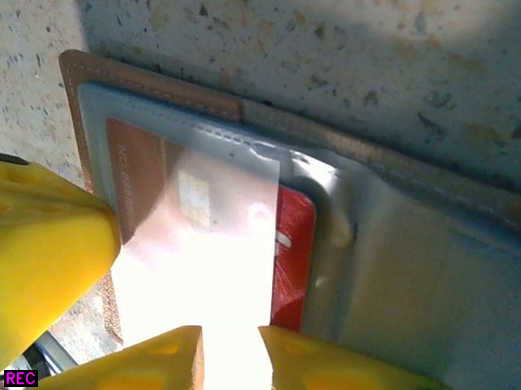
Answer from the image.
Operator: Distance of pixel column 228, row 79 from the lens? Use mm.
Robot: Roughly 80 mm.
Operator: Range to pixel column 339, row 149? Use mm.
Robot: Roughly 67 mm.
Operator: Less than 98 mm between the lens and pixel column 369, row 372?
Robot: Yes.
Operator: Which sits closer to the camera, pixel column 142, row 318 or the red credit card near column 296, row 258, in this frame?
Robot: The red credit card near column 296, row 258.
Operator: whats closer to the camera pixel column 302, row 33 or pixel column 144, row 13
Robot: Pixel column 302, row 33.
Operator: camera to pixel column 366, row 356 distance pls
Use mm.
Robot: Roughly 77 mm.
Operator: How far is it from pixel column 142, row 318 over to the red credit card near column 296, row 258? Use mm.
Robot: Roughly 77 mm.
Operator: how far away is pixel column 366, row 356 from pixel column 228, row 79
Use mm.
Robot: Roughly 55 mm.
